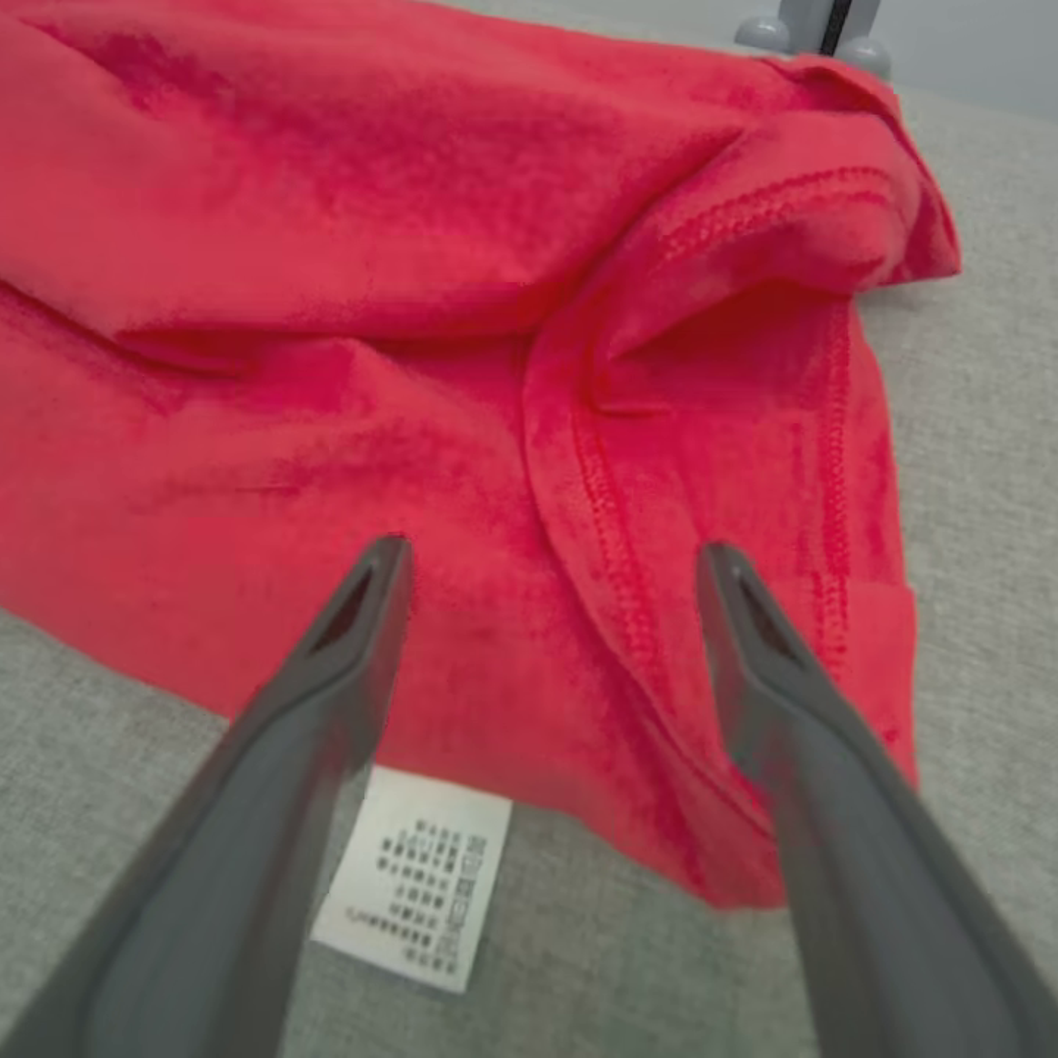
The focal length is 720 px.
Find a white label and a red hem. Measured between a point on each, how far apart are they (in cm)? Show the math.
White label: at (418, 875), depth: about 11.7 cm
Red hem: at (620, 559), depth: about 13.5 cm
Difference in the image plane: about 6.2 cm
Depth difference = 13.5 - 11.7 = 1.8 cm
Distance = sqrt(difference in the image plane^2 + depth difference^2) = sqrt(6.2^2 + 1.8^2) = 6.5 cm
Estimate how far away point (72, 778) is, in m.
0.124
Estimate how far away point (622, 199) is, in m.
0.134
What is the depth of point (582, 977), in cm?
11.1
